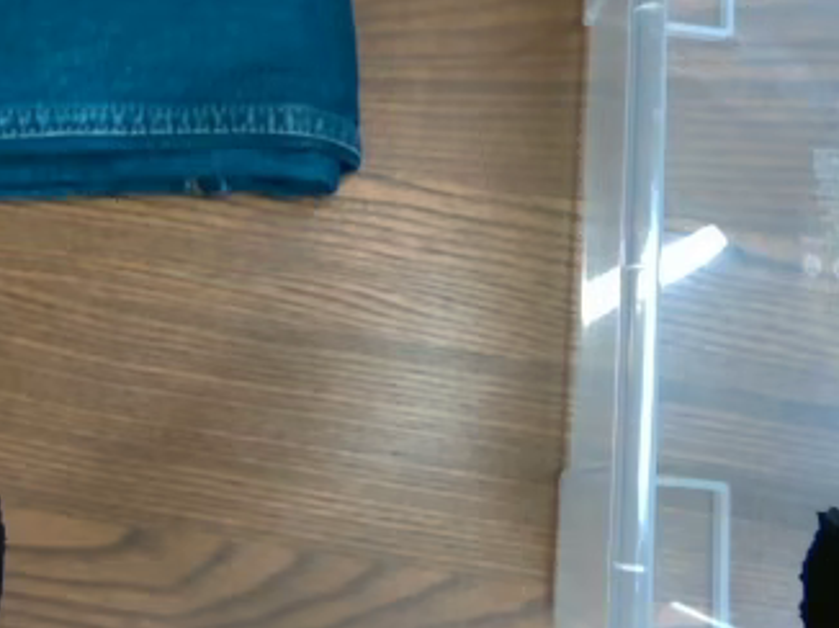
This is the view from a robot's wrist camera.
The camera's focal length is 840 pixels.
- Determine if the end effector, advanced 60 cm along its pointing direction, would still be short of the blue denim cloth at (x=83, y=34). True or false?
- false
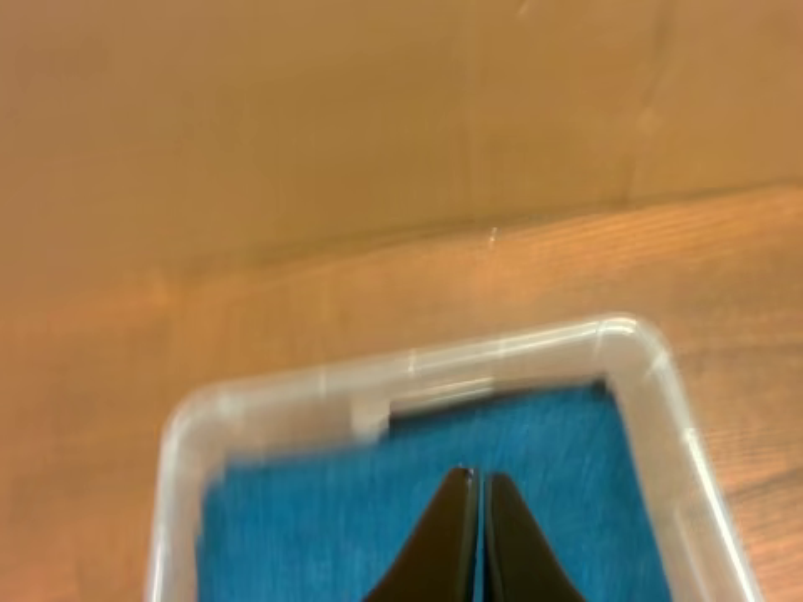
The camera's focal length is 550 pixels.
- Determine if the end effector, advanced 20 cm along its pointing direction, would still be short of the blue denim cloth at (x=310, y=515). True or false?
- false
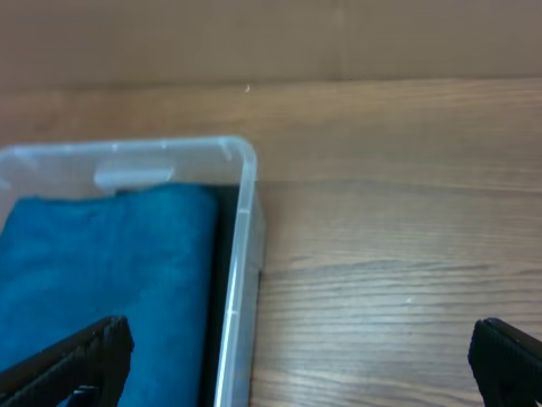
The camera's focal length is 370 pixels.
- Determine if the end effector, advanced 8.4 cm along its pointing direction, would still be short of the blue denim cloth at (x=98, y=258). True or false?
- true
